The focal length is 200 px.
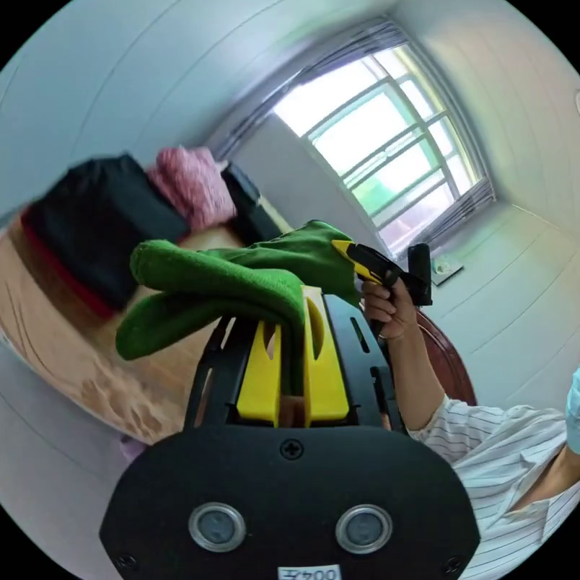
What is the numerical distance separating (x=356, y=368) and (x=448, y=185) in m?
4.61

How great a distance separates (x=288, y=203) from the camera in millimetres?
3258

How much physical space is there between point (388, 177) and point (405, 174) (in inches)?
13.85

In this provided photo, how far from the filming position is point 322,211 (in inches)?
130.77

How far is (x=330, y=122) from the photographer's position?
242.5 centimetres

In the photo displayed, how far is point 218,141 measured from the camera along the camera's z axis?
7.778 feet

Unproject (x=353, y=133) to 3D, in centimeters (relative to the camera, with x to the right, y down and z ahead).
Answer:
(98.0, -246.6, 254.5)

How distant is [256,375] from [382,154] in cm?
386.8

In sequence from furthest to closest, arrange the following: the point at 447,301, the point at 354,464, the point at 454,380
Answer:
the point at 447,301, the point at 454,380, the point at 354,464

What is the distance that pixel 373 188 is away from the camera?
123.98 inches

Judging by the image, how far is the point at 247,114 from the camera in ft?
7.06

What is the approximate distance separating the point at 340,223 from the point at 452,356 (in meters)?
2.73

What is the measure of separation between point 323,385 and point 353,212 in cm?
370.0

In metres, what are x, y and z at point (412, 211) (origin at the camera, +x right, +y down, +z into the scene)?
(2.344, -1.517, 3.296)

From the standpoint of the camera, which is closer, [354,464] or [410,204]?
[354,464]

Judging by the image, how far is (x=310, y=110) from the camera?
7.546ft

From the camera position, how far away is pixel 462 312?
2307mm

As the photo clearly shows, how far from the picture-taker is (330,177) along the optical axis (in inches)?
117.74

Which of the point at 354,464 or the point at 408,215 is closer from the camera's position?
the point at 354,464

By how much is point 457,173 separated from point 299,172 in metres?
3.11

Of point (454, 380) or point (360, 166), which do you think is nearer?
point (454, 380)

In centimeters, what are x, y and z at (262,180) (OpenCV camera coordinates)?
(-44.5, -178.1, 303.1)

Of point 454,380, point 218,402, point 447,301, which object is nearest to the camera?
point 218,402
